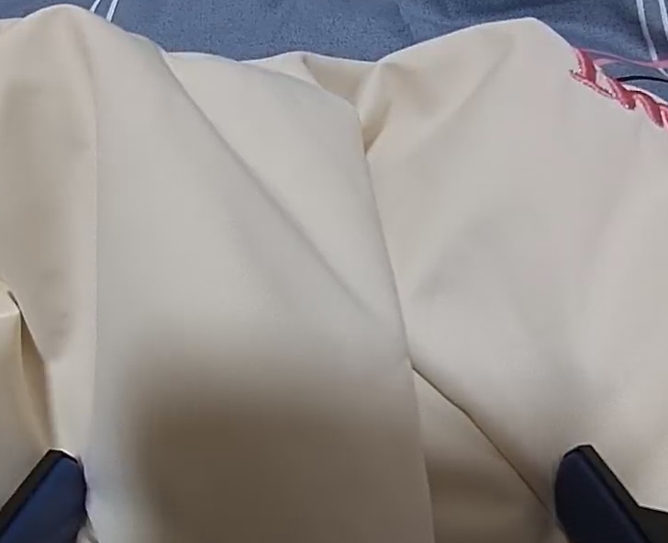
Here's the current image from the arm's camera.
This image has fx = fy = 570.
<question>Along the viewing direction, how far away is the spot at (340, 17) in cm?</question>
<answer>26.2</answer>
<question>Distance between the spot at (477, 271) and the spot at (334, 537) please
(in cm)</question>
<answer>5.4</answer>
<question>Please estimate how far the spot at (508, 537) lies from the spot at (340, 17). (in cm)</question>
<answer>24.6</answer>
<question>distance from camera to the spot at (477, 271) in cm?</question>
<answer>10.4</answer>
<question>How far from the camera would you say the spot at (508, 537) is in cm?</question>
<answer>9.0</answer>
